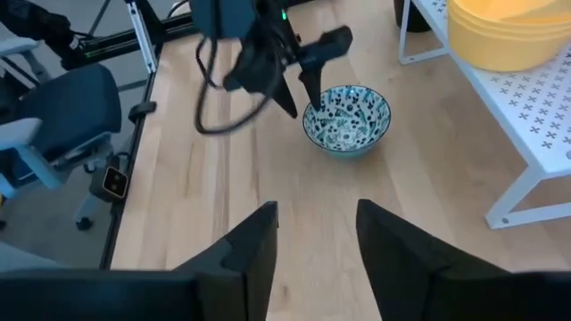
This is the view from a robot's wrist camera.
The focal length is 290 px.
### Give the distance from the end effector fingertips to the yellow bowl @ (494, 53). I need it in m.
0.257m

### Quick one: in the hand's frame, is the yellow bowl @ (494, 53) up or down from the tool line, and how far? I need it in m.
0.058m up

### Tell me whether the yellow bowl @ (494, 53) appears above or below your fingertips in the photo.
above

